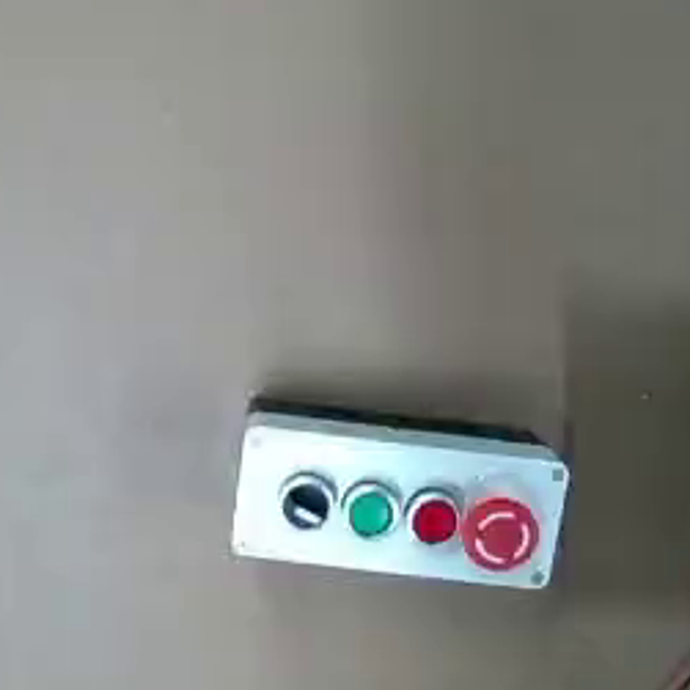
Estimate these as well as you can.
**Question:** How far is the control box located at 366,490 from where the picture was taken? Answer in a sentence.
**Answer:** The distance between the lens and the control box located at 366,490 is 55.0 centimeters.

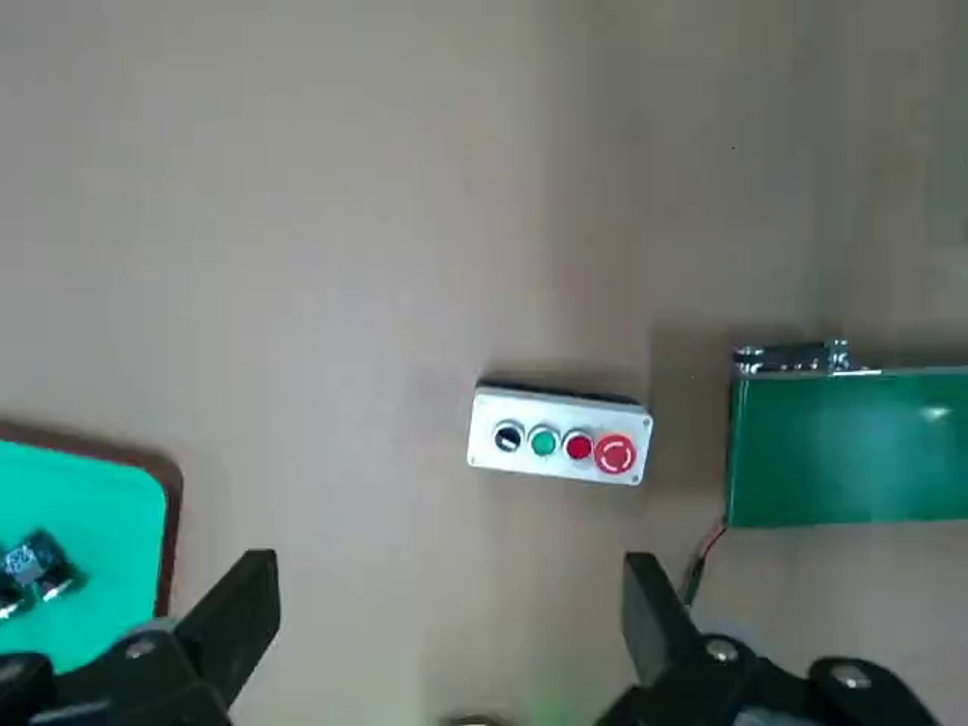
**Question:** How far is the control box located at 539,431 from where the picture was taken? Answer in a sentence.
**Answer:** The distance between the lens and the control box located at 539,431 is 54.7 centimeters.

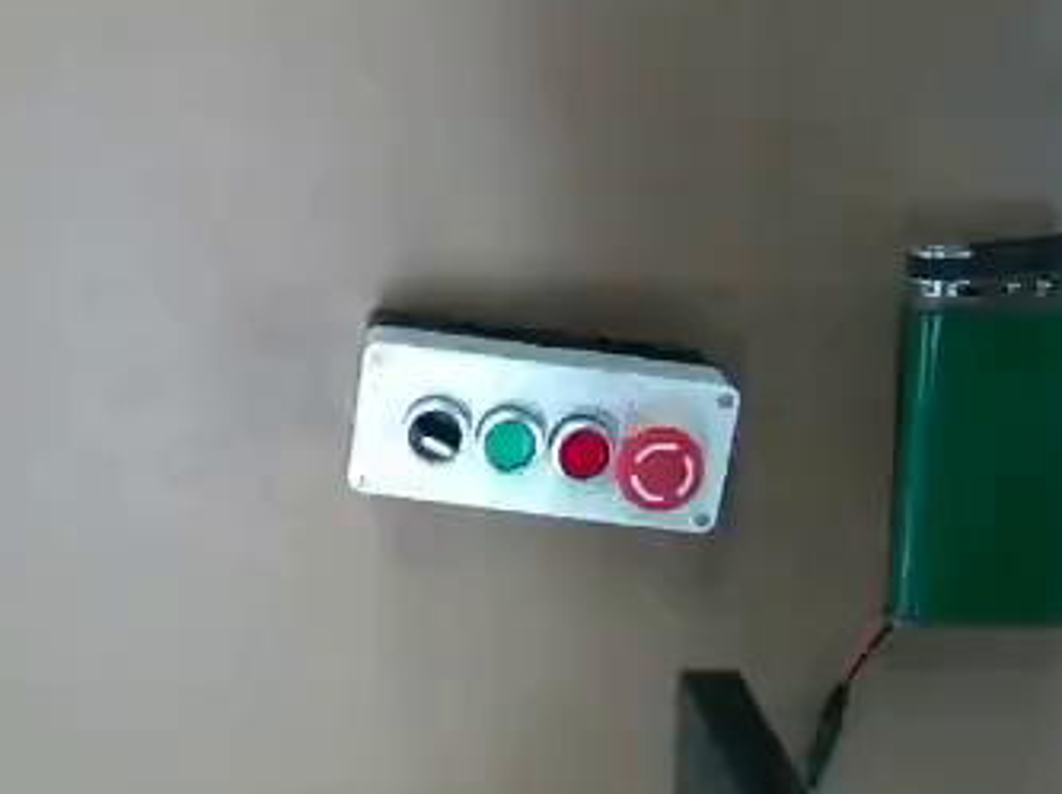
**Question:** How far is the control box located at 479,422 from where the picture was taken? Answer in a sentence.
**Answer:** The distance between the lens and the control box located at 479,422 is 55.4 centimeters.

